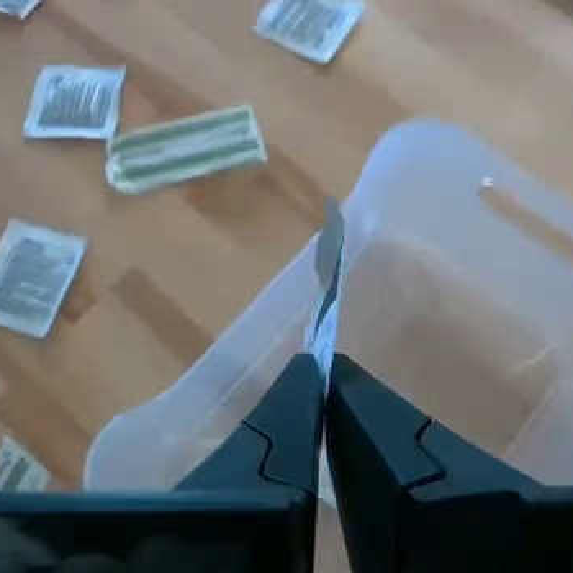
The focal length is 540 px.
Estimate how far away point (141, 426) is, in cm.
25.8
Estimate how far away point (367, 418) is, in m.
0.077
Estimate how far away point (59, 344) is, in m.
0.273
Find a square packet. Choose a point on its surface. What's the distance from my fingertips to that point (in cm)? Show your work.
Where the fingertips would meet: pixel (332, 381), depth: about 10.9 cm
Square packet: pixel (74, 107), depth: about 31.7 cm
Ahead = object depth - fingertip depth = 31.7 - 10.9 = 20.8 cm
Right of the fingertips: about -13.4 cm
Down from the fingertips: about -12.7 cm
Straight-line distance = sqrt(ahead^2 + right^2 + down^2) = sqrt(20.8^2 + (-13.4)^2 + (-12.7)^2) = 27.8 cm
